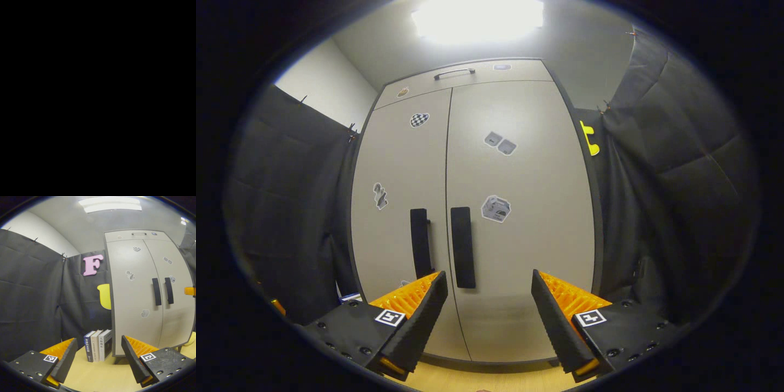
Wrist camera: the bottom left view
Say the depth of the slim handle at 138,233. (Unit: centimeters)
The slim handle at 138,233 sits about 46 centimeters away.
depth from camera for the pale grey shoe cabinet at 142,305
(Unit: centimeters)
Roughly 40 centimeters.
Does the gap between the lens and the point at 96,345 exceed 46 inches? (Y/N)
N.
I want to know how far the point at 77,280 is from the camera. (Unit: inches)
The depth is 44 inches.
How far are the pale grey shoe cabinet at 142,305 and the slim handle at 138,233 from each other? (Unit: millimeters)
~606 millimeters
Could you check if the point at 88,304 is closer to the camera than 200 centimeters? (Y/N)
Y.
